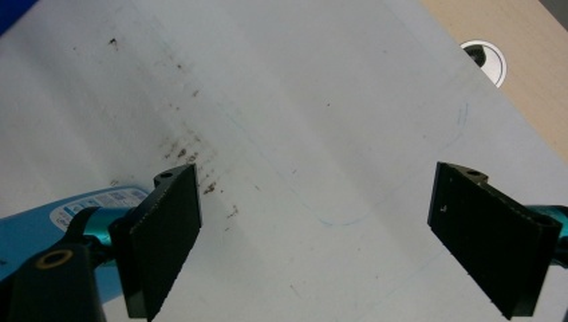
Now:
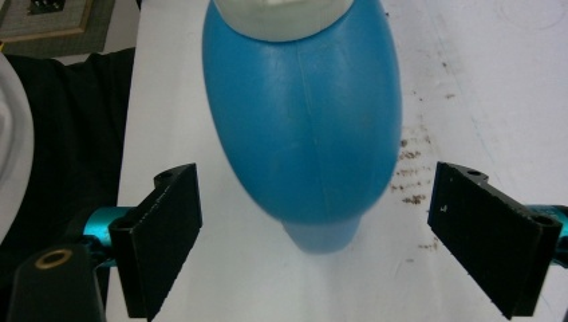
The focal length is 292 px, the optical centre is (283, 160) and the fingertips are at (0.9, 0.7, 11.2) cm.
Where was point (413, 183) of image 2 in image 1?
[203, 176]
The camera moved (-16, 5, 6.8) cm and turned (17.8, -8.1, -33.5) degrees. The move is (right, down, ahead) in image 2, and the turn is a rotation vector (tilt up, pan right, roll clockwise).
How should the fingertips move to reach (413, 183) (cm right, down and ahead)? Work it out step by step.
Match in image 1: (203, 176)
Lens distortion: small
With the camera's turn undone = (203, 176) rotated by (-17.8, 8.1, 33.5) degrees = (220, 227)
Disparity in x = 220 - 413 = -193 px
Pixels from centre = 220 - 283 = -63 px
Depth = (focal length · move right - pixels from centre · move ahead) / disparity = (292 · (-16) - (-63) · 6.8) / (-193) = (-4672 - (-428.4)) / (-193) = -4243.6 / (-193) = 22.0 cm
Right of the camera = (x - centre x) · depth / focal length = (413 - 283) · 22.0 / 292 = 9.8 cm
Down from the camera = (y - centre y) · depth / focal length = (183 - 160) · 22.0 / 292 = 1.7 cm
From the fingertips = (right, down, depth) - fingertips = (9.8, 1.7, 22.0) - (0.9, 0.7, 11.2) = (8.9, 1.0, 10.8) cm
If I closed now, would that point be between the fingertips? no
